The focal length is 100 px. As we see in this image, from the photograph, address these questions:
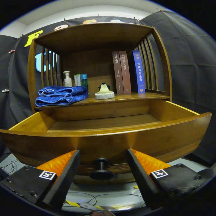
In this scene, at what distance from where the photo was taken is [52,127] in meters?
0.40

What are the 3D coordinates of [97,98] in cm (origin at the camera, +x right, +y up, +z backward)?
(-3.8, 3.9, -35.9)

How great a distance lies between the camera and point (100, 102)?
0.32m

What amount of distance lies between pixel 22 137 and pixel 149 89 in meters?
0.57

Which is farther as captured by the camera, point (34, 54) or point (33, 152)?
point (34, 54)

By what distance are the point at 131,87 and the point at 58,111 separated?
1.465 feet

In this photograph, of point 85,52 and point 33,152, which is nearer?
point 33,152

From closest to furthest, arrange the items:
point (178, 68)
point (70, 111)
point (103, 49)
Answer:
point (70, 111) → point (103, 49) → point (178, 68)

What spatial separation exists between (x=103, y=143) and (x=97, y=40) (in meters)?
0.59

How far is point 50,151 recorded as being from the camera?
0.13 m

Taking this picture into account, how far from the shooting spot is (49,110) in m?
0.40

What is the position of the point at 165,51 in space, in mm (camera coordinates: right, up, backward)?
(223, 249, -261)

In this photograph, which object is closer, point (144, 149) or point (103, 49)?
point (144, 149)

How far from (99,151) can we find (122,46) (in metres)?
0.71

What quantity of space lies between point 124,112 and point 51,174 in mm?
438

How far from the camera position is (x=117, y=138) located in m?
0.13

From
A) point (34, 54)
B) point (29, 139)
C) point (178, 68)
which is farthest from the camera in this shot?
point (178, 68)

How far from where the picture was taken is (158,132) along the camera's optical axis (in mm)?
132

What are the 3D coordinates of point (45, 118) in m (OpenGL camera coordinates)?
(-0.265, -0.051, -0.355)

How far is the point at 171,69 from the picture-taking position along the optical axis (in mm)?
734

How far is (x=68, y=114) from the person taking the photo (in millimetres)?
456

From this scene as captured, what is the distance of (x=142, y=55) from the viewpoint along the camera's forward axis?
1.530 feet

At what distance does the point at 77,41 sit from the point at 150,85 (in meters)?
0.49
